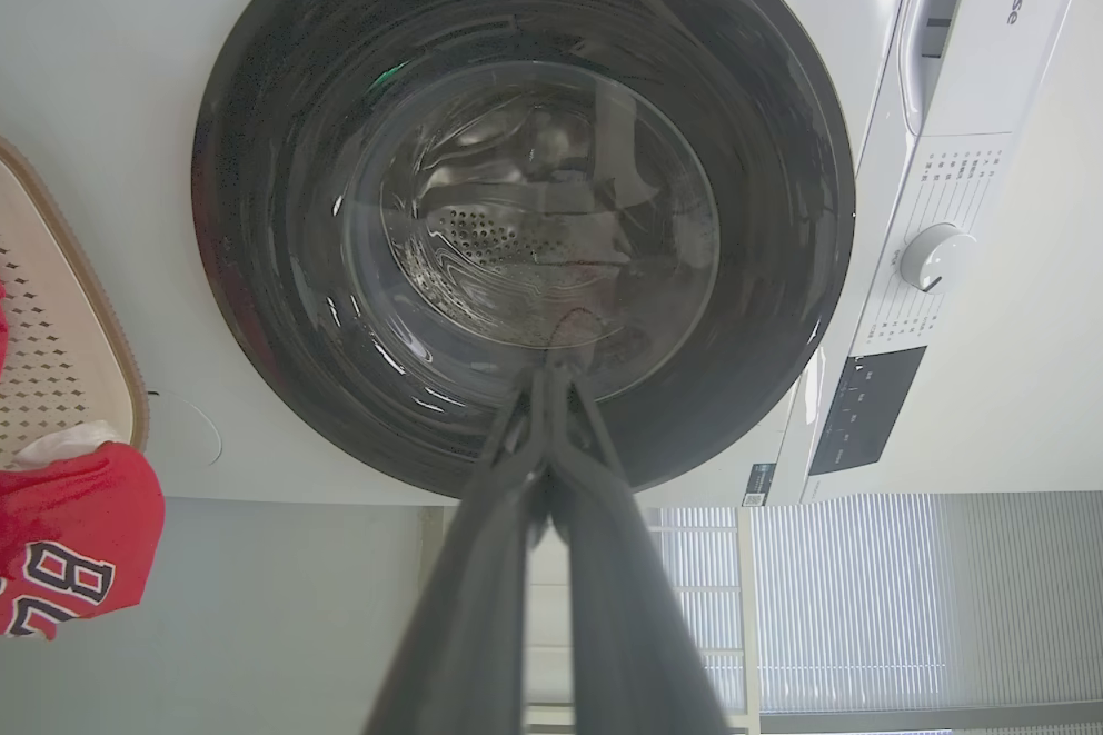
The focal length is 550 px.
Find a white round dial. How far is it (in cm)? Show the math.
Position in the image: (936, 259)
Endpoints: (917, 288), (952, 224)
Size in the image = √((952 − 917)² + (288 − 224)²) = 73 px
Actual size ≈ 5.8 cm
Depth = focal length × actual size ÷ size in the image = 550 × 5.8 ÷ 73 = 43.7 cm
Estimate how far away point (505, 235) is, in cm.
49.0
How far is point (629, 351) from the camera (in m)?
0.512
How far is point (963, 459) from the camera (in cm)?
61.0
